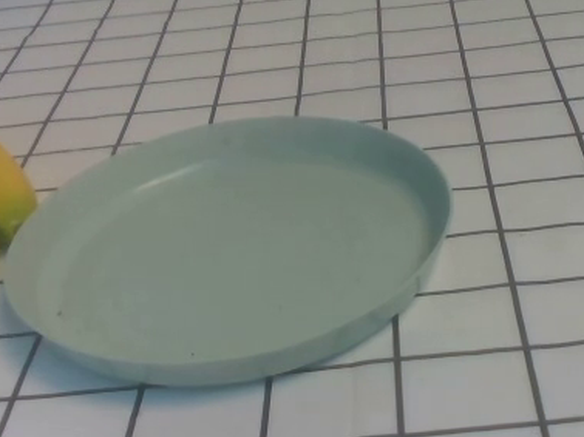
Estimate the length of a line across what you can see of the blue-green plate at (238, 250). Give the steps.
Physical span: about 19.4 cm
Edge pixels: (6, 290), (448, 216)
Span in the image = sqrt((448 - 6)^2 + (290 - 216)^2) = 448 px
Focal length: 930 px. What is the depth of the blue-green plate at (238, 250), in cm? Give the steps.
Depth = focal length * physical span / span in the image = 930 * 19.4 / 448 = 40.3 cm
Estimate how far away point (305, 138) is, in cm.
50.4
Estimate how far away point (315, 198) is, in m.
0.471
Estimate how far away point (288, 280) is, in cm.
41.7
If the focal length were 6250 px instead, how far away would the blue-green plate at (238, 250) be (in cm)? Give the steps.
Depth = focal length * physical span / span in the image = 6250 * 19.4 / 448 = 270.6 cm
